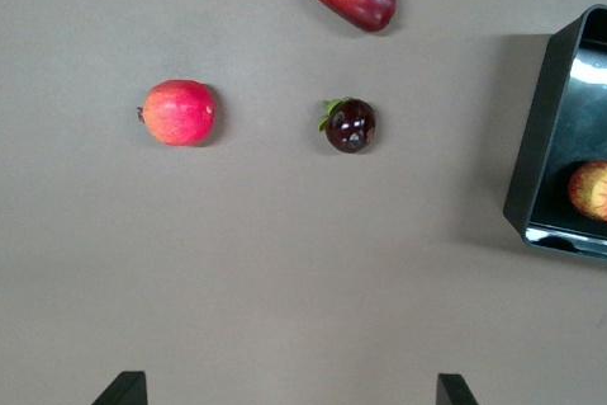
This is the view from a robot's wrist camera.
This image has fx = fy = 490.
The forward offset of the dark round fruit at (350, 125) from the gripper's fingertips along the approach axis is 39.0 centimetres.
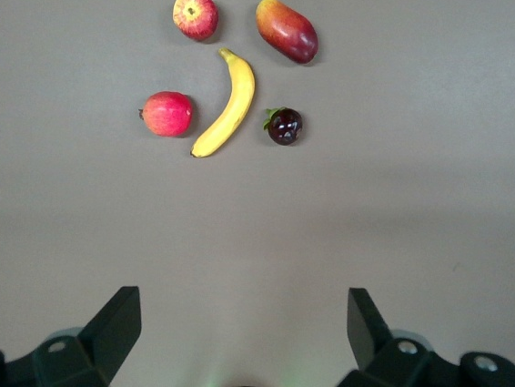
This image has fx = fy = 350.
The forward offset of the dark round fruit at (284, 127) from the gripper's fingertips along the approach axis is 41.6 centimetres.
